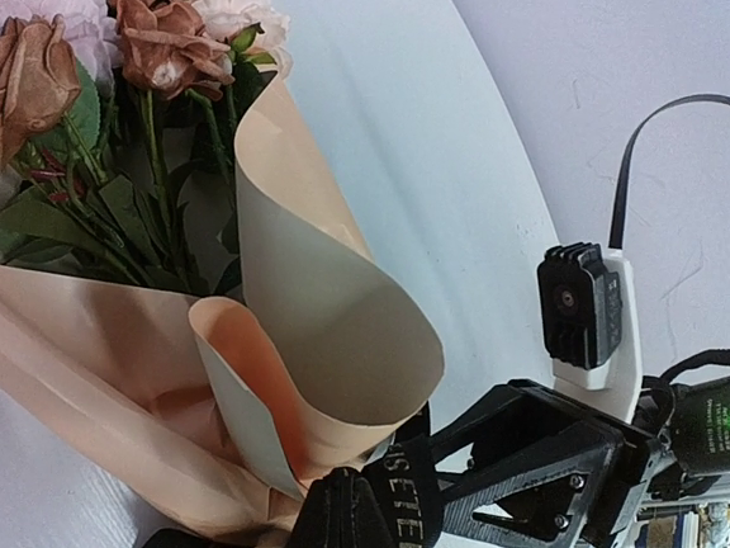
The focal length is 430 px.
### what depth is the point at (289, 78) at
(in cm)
roughly 28.3 centimeters

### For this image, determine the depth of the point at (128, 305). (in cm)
roughly 14.3 centimeters

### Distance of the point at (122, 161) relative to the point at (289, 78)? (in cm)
roughly 15.4 centimeters

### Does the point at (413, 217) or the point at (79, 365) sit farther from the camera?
the point at (413, 217)

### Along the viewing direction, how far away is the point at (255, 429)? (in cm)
roughly 10.5 centimeters

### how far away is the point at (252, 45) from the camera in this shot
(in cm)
roughly 20.3 centimeters

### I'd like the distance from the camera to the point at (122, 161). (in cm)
roughly 17.1 centimeters

